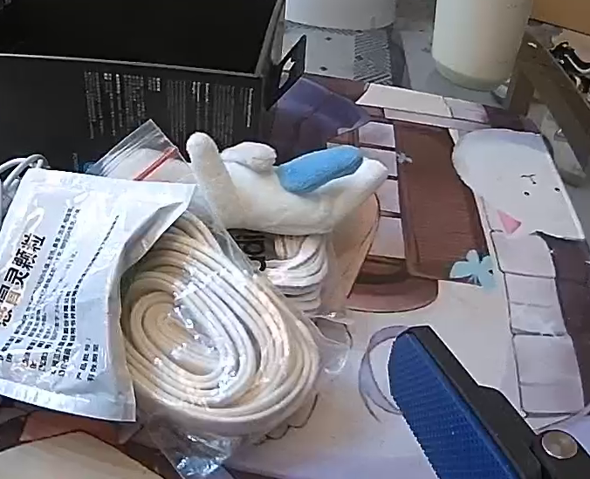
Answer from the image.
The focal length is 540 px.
In camera coordinates, the point at (x=197, y=33) has a depth of thirty centimetres.
The distance between the camera and the point at (x=156, y=373) comes out to fifteen centimetres.
Looking through the camera, the point at (x=490, y=1) is about thirty-four centimetres away.
